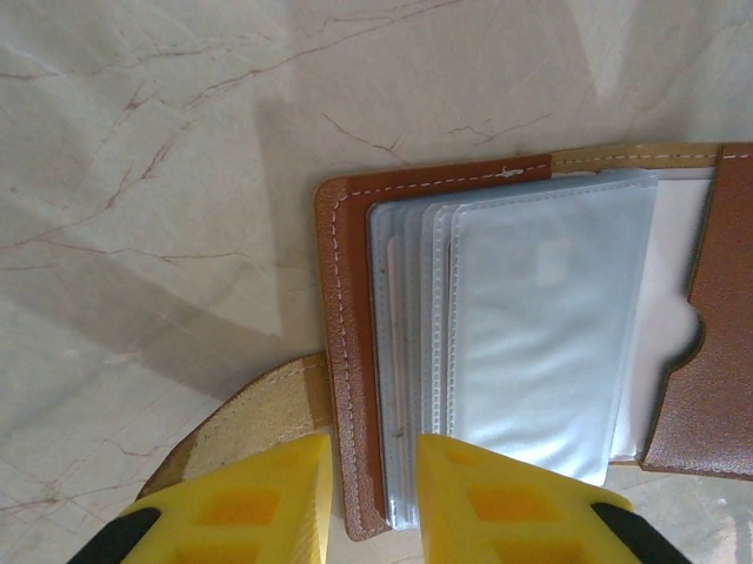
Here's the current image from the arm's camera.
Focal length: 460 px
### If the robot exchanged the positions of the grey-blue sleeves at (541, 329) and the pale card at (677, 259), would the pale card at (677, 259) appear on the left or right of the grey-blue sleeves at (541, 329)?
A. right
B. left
B. left

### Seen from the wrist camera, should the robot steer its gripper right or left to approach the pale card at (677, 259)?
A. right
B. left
A. right

